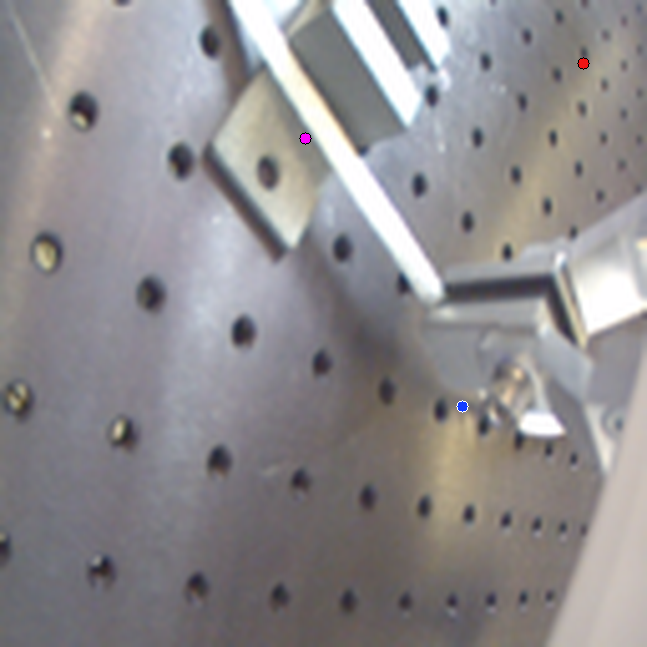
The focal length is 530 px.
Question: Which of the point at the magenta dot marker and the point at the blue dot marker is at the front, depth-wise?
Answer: the point at the magenta dot marker

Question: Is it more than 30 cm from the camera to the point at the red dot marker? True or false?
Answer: false

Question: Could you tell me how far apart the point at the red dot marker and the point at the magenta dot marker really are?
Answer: 17.9 cm

